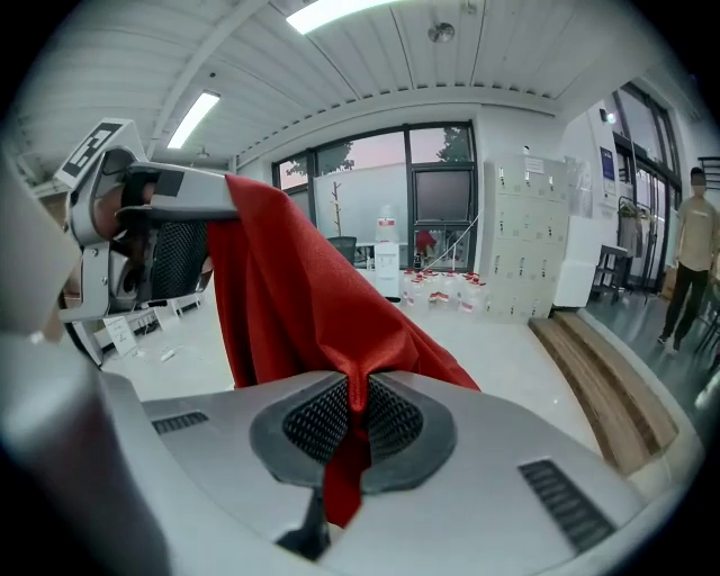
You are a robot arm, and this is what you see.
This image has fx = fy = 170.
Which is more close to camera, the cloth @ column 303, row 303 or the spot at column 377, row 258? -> cloth @ column 303, row 303
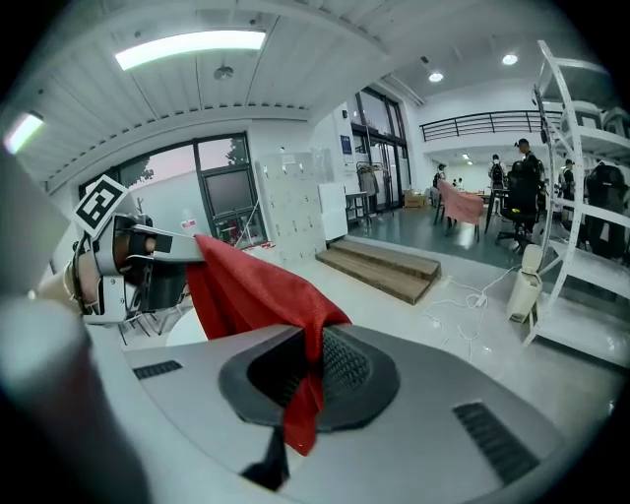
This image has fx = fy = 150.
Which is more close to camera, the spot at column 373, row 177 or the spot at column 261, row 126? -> spot at column 261, row 126
